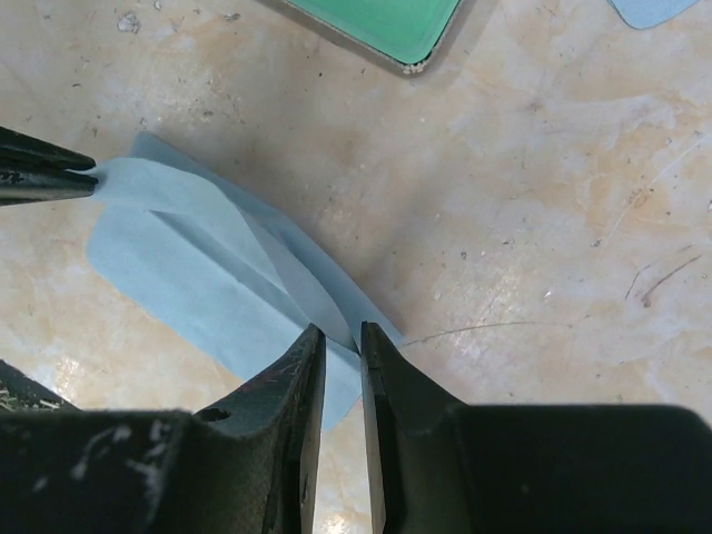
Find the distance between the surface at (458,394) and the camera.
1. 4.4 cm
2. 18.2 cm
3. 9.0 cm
2
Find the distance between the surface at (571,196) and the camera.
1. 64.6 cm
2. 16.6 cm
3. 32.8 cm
2
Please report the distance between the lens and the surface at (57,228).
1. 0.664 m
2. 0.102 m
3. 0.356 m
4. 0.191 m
4
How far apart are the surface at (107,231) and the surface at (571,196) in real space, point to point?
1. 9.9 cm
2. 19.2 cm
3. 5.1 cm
2
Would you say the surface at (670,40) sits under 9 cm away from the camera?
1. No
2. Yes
1
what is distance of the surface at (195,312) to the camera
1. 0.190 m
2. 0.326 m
1
